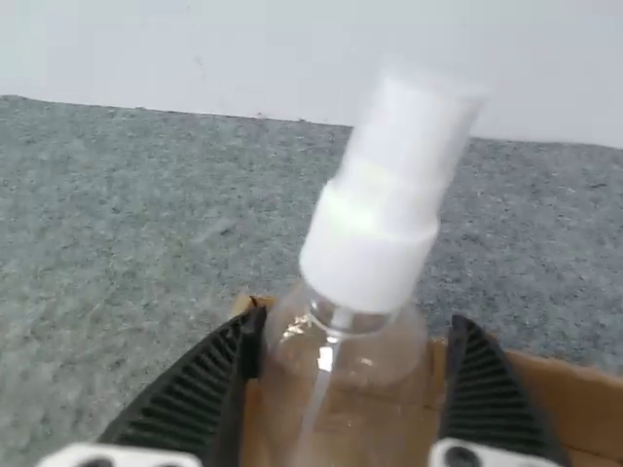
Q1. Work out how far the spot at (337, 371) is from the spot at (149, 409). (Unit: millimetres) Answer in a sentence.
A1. The real-world distance between the spot at (337, 371) and the spot at (149, 409) is approximately 40 mm.

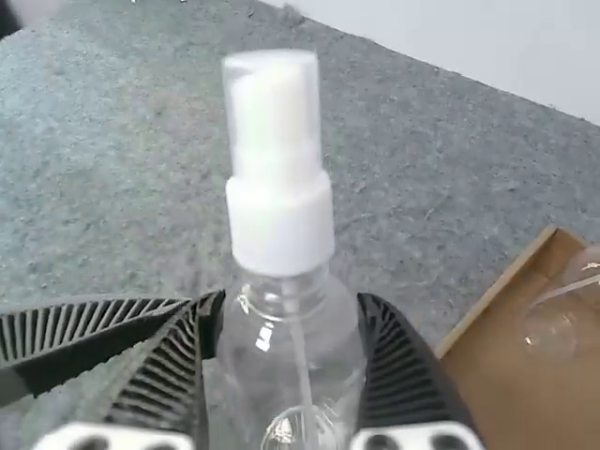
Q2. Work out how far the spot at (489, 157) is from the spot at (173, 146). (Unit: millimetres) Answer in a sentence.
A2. The real-world distance between the spot at (489, 157) and the spot at (173, 146) is approximately 292 mm.

